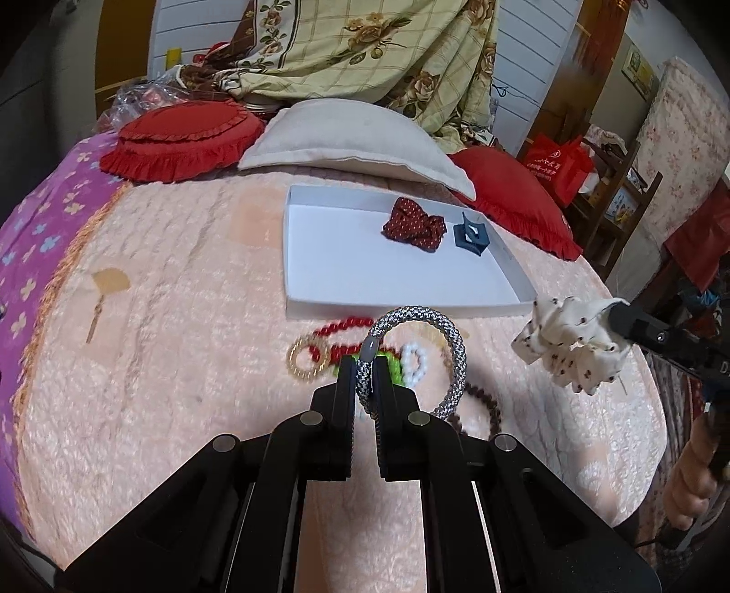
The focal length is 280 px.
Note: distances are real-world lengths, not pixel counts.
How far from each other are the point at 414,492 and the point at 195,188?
1.585 feet

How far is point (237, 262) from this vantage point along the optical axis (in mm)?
292

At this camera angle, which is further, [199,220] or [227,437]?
[199,220]

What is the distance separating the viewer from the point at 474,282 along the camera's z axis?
37.4 cm

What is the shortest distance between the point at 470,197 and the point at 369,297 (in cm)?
31.0

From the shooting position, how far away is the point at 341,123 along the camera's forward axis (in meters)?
0.426

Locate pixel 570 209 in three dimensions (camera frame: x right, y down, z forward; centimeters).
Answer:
(94.1, -40.3, 95.8)

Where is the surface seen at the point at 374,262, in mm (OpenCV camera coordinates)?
(16, -44, 345)

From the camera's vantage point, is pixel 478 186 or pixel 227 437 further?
pixel 478 186

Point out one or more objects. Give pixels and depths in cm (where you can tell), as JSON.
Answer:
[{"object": "shallow white rectangular tray", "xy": [365, 269], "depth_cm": 33.3}, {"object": "grey-and-white braided rope bracelet", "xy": [427, 350]}]

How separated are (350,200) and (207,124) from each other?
304mm

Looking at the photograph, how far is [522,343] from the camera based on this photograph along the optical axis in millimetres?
160

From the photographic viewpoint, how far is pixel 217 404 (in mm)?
194

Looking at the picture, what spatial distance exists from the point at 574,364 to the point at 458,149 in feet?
3.310

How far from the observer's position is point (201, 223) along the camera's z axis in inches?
12.56

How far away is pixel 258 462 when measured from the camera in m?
0.066

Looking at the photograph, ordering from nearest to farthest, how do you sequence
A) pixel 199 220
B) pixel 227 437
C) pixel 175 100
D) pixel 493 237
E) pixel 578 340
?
pixel 227 437, pixel 578 340, pixel 199 220, pixel 493 237, pixel 175 100

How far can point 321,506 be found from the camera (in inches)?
6.49
